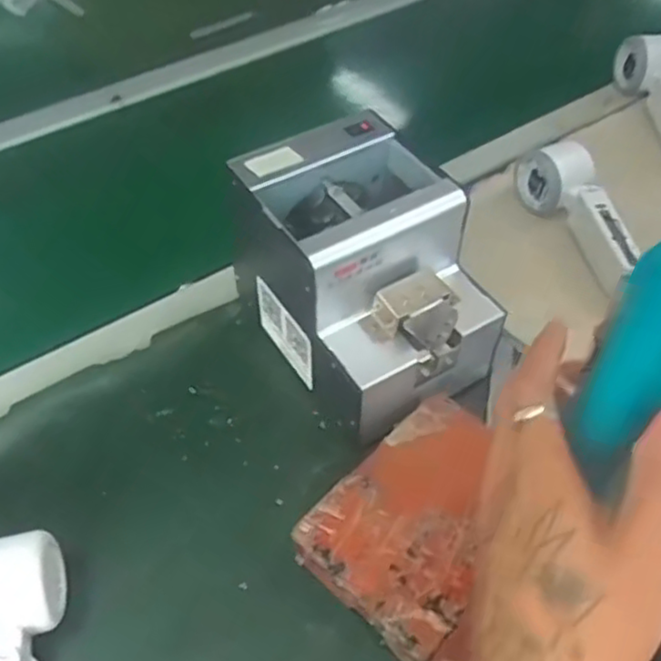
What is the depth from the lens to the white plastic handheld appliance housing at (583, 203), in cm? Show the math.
Edge pixels: (524, 156), (632, 271)
Actual size across the view ≈ 14.1 cm
Size in the image = √((632 − 524)² + (271 − 156)²) = 158 px
Focal length ≈ 690 px
Depth = focal length × actual size ÷ size in the image = 690 × 14.1 ÷ 158 = 61.6 cm
